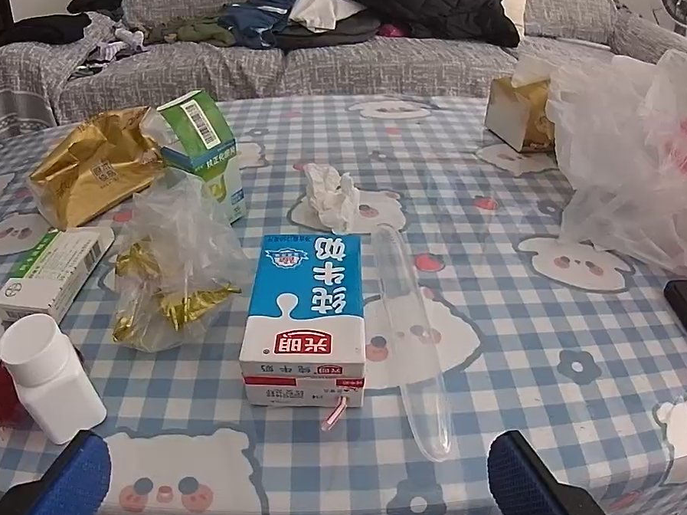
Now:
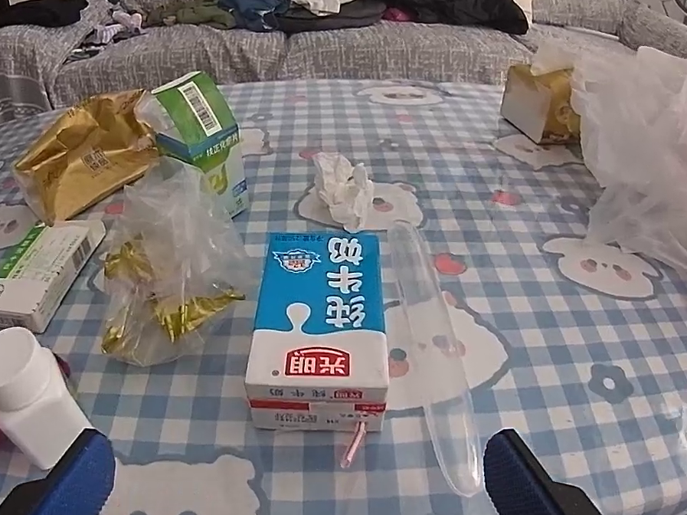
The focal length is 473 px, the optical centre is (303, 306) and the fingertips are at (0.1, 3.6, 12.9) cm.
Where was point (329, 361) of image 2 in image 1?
[312, 341]
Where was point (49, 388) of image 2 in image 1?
[67, 368]
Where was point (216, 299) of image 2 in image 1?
[215, 292]
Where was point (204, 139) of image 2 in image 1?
[205, 151]
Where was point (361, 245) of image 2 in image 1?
[345, 244]
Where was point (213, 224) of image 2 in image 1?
[213, 226]
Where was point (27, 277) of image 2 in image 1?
[43, 277]
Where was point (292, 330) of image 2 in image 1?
[282, 316]
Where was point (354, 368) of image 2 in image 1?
[335, 346]
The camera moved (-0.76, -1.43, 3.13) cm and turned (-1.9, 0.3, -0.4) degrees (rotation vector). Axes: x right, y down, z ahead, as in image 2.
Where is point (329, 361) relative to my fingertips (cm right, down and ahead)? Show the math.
In image 1: (312, 341)
Lens distortion: small
Corrected for the turn = (312, 341) rotated by (1.9, -0.3, 0.4) degrees = (309, 325)
Shift in y = 325 − 361 = -36 px
Pixels from centre = 325 − 306 = 19 px
Depth = (focal length × move down − pixels from centre × move ahead) / shift = (473 × (-1.43) − 19 × 3.13) / (-36) = (-676.39 − 59.47) / (-36) = -735.86 / (-36) = 20.4 cm
Right of the camera = (x − centre x) × depth / focal length = (329 − 303) × 20.4 / 473 = 1.1 cm
Down from the camera = (y − centre y) × depth / focal length = (361 − 306) × 20.4 / 473 = 2.4 cm
From the fingertips = (right, down, depth) − fingertips = (1.1, 2.4, 20.4) − (0.1, 3.6, 12.9) = (1.0, -1.2, 7.5) cm
Between the fingers? no
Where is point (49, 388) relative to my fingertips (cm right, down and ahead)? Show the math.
In image 1: (67, 368)
Lens distortion: too large to triangulate
Depth ≈ 19.1 cm
Right of the camera ≈ -11.6 cm
Down from the camera ≈ 3.8 cm
From the fingertips = (right, down, depth) − fingertips = (-11.6, 3.8, 19.1) − (0.1, 3.6, 12.9) = (-11.7, 0.2, 6.2) cm
Between the fingers? no
